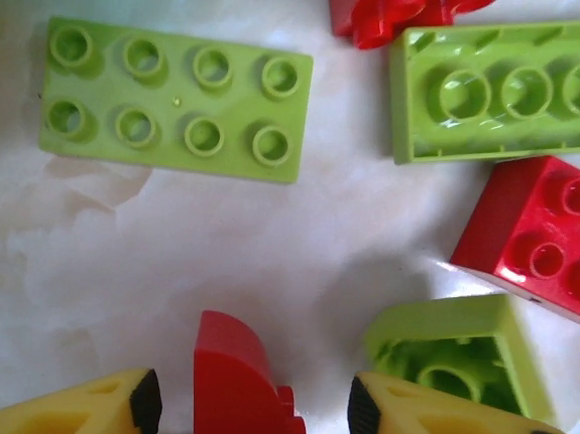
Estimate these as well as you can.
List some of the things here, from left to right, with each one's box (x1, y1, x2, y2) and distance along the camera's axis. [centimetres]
1. green toy block: [39, 17, 313, 182], 9.4 cm
2. green toy block: [365, 294, 553, 421], 9.1 cm
3. green toy block: [390, 22, 580, 164], 9.8 cm
4. red toy block: [451, 157, 580, 320], 9.5 cm

